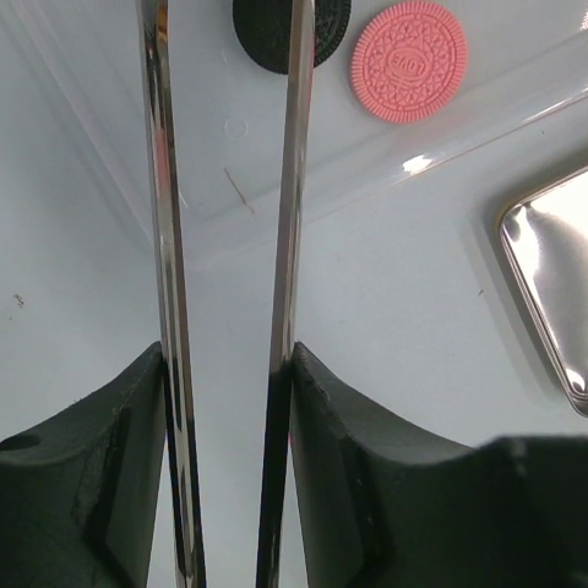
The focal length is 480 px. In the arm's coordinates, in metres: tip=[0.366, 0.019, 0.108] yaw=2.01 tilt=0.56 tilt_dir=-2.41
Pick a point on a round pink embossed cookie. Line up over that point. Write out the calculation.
Round pink embossed cookie: at (409, 54)
Going straight down, the gripper lands at: (263, 268)
Error right in the picture ≈ 0.058 m
Error up in the picture ≈ 0.093 m
Picture right, in the arm's axes = (cos(yaw), sin(yaw)) = (cos(2.01), sin(2.01)) = (-0.425, 0.905)
Picture up, in the arm's axes = (-sin(yaw), cos(yaw)) = (-0.905, -0.425)
Move = error right · picture right + error up · picture up = 0.058 · (-0.425, 0.905) + 0.093 · (-0.905, -0.425) = (-0.109, 0.013) m
Target = tip + move = (0.366, 0.019) + (-0.109, 0.013) = (0.257, 0.032) m
Length of the move = √((-0.109)² + 0.013²) = 0.110 m
Lined up already (within 0.02 m)? 0.110 ≥ 0.02, so no
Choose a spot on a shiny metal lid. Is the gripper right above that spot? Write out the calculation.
Shiny metal lid: at (562, 232)
Going straight down, the gripper lands at: (263, 268)
Error right in the picture ≈ 0.132 m
Error up in the picture ≈ 0.022 m
Picture right, in the arm's axes = (cos(yaw), sin(yaw)) = (cos(2.01), sin(2.01)) = (-0.425, 0.905)
Picture up, in the arm's axes = (-sin(yaw), cos(yaw)) = (-0.905, -0.425)
Move = error right · picture right + error up · picture up = 0.132 · (-0.425, 0.905) + 0.022 · (-0.905, -0.425) = (-0.076, 0.110) m
Target = tip + move = (0.366, 0.019) + (-0.076, 0.110) = (0.290, 0.129) m
Length of the move = √((-0.076)² + 0.110²) = 0.134 m
Lined up (within 0.02 m)? 0.134 ≥ 0.02, so no
